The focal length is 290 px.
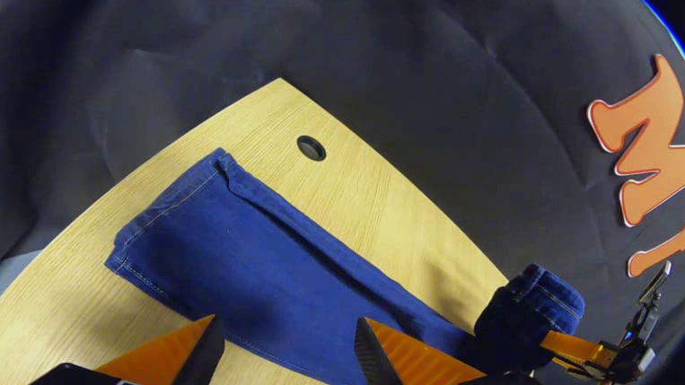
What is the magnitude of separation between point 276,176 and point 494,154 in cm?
41.6

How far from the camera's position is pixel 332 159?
1.674 ft

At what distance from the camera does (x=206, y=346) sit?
99 mm

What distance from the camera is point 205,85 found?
53.7 centimetres

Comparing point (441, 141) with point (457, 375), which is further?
point (441, 141)

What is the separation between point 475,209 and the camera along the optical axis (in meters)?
0.631

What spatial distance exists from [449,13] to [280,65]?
35.2 cm

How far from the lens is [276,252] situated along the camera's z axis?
307mm

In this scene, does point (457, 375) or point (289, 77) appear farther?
point (289, 77)

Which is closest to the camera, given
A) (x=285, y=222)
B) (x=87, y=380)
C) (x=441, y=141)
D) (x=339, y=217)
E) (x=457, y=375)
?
(x=87, y=380)

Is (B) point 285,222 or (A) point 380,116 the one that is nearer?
(B) point 285,222

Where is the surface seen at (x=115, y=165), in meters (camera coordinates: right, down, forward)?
(-0.588, -0.090, 0.579)

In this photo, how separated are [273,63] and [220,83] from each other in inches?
5.07

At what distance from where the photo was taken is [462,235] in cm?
70.4

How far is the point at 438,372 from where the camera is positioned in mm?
85

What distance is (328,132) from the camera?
56.1 cm

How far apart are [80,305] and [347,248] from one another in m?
0.328

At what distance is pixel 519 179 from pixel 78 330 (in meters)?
0.706

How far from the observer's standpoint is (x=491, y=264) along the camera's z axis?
746mm

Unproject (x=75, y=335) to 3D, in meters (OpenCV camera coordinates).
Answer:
(-0.196, 0.124, 0.119)

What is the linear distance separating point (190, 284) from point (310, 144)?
34.2 cm

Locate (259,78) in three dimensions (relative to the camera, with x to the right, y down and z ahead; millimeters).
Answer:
(-170, -283, 558)

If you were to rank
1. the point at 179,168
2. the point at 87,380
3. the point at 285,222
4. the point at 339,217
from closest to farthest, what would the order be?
the point at 87,380 → the point at 179,168 → the point at 285,222 → the point at 339,217
